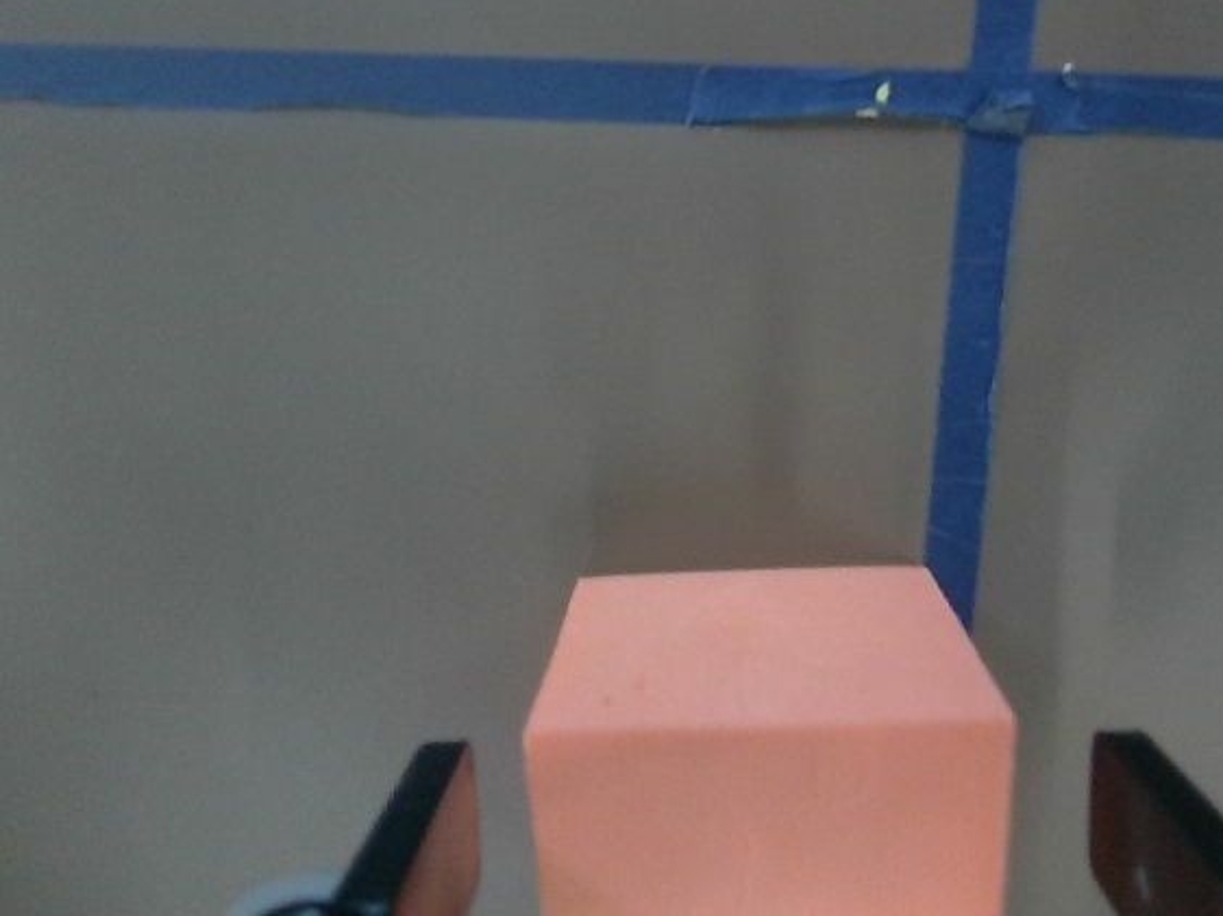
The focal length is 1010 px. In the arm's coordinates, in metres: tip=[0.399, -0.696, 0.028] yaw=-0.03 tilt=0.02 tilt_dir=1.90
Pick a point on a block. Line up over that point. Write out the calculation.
Block: at (767, 732)
Where the gripper would land: (776, 761)
Gap right in the image ≈ -0.003 m
Gap up in the image ≈ 0.021 m
Image right, in the arm's axes = (cos(yaw), sin(yaw)) = (cos(-0.03), sin(-0.03)) = (1.000, -0.030)
Image up, in the arm's axes = (-sin(yaw), cos(yaw)) = (0.030, 1.000)
Move = gap right · image right + gap up · image up = -0.003 · (1.000, -0.030) + 0.021 · (0.030, 1.000) = (-0.002, 0.021) m
New position = tip + move = (0.399, -0.696) + (-0.002, 0.021) = (0.397, -0.675) m
Length of the move = √((-0.002)² + 0.021²) = 0.021 m
Lined up to begin with (within 0.02 m)? 0.021 ≥ 0.02, so no
